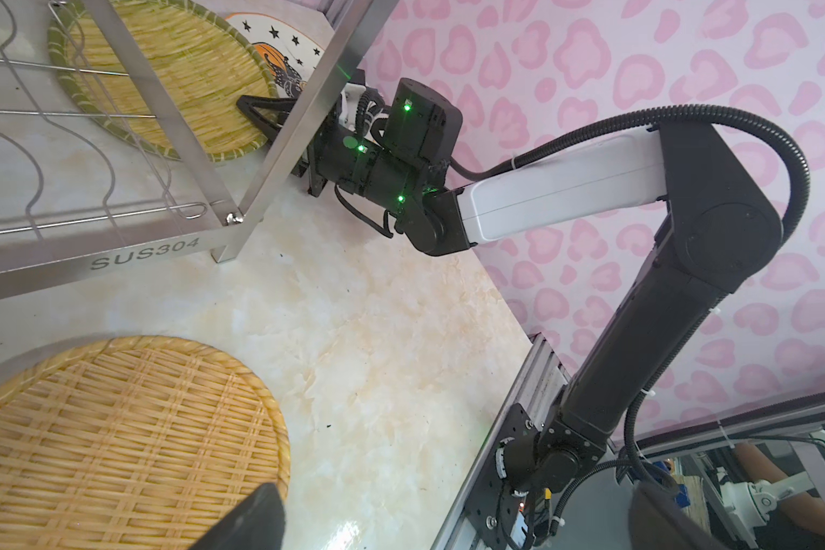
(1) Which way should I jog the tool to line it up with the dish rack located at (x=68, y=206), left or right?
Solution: Left.
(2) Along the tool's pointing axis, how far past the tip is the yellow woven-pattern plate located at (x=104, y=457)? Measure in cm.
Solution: 10 centimeters.
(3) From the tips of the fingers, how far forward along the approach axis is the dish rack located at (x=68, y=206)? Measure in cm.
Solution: 21 centimeters.
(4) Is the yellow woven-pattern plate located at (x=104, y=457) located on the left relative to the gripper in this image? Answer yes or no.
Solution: Yes.
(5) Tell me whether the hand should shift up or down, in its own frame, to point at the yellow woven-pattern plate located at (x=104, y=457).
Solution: Down.
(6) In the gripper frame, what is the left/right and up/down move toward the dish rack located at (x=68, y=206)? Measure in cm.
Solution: Left: 29 centimeters, up: 2 centimeters.
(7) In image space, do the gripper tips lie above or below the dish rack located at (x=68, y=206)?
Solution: Below.
